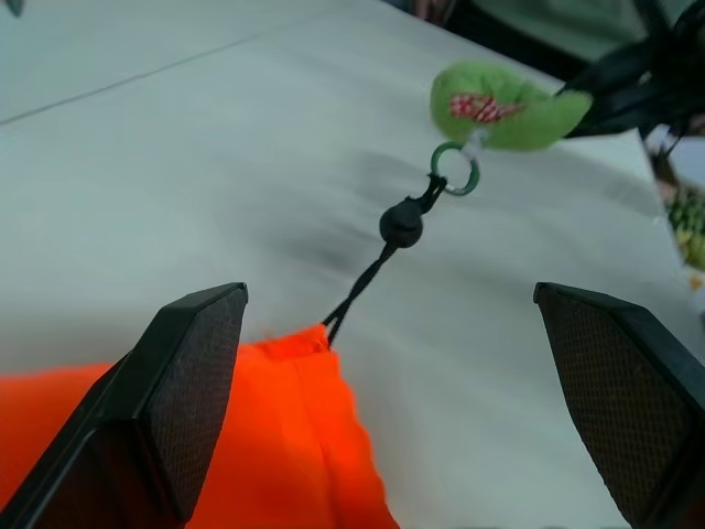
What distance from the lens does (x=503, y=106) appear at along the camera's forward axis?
0.195m

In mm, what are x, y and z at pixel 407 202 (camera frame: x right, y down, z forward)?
(21, -24, 168)

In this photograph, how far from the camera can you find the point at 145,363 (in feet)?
0.211

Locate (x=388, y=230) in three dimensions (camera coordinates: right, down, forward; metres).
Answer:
(0.013, -0.013, 0.159)

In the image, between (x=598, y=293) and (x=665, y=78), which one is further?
(x=665, y=78)

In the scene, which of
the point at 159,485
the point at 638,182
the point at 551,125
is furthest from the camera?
the point at 638,182

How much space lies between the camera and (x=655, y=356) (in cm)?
6.5

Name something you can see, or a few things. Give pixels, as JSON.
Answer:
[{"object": "thin black cord", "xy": [359, 290]}]

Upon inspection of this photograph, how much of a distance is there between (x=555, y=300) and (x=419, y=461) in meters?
0.079

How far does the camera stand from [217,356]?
0.271ft

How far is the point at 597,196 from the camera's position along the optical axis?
354 millimetres

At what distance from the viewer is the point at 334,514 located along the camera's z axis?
0.409 feet

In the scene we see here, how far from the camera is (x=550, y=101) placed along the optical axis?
190 millimetres

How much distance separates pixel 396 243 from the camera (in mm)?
160

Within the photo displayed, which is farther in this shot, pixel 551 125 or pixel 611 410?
pixel 551 125

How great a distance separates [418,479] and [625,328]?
0.093 metres

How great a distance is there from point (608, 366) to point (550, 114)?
14.7 cm

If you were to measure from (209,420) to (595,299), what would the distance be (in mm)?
75
